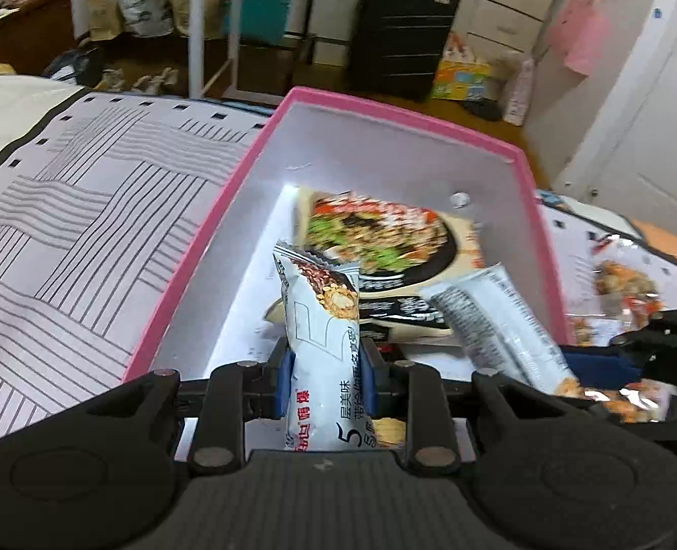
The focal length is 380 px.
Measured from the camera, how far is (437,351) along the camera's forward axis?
0.271m

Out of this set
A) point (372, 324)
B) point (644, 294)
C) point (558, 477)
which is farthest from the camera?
point (644, 294)

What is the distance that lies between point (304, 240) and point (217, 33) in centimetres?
123.6

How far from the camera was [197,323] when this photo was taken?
0.667ft

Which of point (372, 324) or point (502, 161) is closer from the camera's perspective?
point (372, 324)

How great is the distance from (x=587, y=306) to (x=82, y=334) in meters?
0.463

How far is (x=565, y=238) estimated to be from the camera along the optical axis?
40.4 centimetres

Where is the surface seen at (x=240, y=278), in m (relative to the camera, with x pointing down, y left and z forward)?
(0.003, 0.075, 0.285)

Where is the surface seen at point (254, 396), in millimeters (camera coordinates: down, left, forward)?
(34, 23, 99)

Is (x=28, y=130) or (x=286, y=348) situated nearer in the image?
(x=286, y=348)

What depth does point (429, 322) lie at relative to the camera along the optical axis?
244 mm

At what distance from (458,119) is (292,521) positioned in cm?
163.2

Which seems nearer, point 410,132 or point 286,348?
point 286,348

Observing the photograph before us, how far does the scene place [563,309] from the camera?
0.191 m

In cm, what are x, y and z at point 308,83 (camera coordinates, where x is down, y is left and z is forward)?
(-75.8, 11.4, 136.7)

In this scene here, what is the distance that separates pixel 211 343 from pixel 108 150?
10.66 inches

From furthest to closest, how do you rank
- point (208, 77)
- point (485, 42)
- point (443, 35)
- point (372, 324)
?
point (485, 42) > point (443, 35) > point (208, 77) > point (372, 324)

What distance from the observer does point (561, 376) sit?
132 mm

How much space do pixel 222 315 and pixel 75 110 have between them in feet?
1.335

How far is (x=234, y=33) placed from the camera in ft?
3.203

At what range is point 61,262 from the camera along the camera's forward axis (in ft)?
0.847

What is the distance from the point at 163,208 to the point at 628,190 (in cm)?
158.9

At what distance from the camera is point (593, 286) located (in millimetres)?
362
